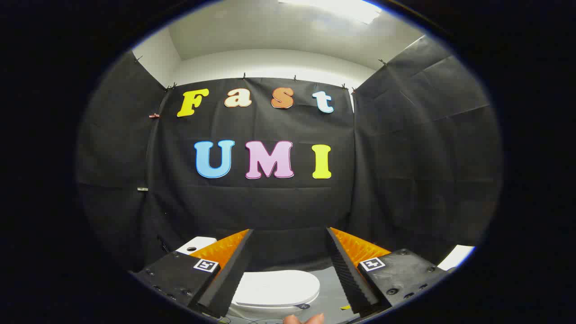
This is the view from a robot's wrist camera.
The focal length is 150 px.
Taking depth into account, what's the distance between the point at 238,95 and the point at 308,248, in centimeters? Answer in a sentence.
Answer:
The 3D distance between the point at 238,95 and the point at 308,248 comes to 169.4 cm.
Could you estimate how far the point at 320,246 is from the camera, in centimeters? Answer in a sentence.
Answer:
The distance from the camera to the point at 320,246 is 112.5 cm.
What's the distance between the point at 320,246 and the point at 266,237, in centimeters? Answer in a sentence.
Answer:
The distance of the point at 320,246 from the point at 266,237 is about 50.4 cm.
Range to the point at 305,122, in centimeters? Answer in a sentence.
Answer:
The distance between the camera and the point at 305,122 comes out to 125.1 cm.
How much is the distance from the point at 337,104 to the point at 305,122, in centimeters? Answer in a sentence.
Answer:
Taking depth into account, the point at 337,104 and the point at 305,122 are 48.3 cm apart.
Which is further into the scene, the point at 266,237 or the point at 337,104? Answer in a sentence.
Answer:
Of the point at 266,237 and the point at 337,104, the camera is farther from the point at 337,104.
